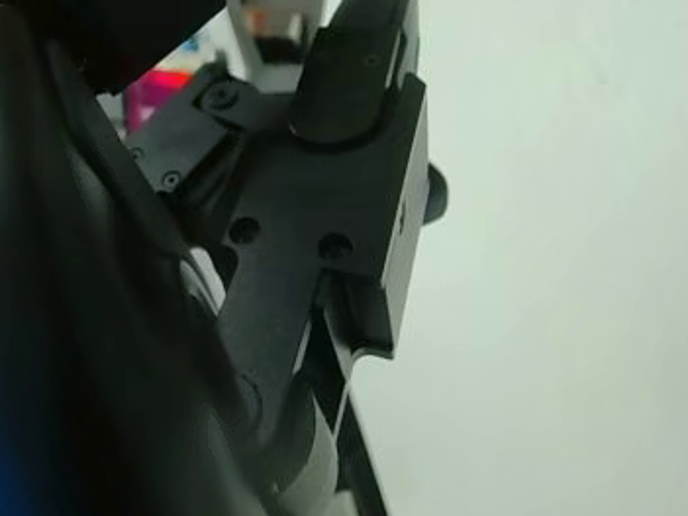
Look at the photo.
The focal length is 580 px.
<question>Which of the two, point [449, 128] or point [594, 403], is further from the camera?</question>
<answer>Point [449, 128]</answer>
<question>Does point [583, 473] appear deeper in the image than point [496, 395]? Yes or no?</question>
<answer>No</answer>
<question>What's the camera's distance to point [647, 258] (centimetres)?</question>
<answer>Approximately 29.1 centimeters</answer>
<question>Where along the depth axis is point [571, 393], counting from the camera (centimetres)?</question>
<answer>Approximately 36.0 centimeters</answer>
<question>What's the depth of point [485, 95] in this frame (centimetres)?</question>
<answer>Approximately 38.7 centimeters</answer>
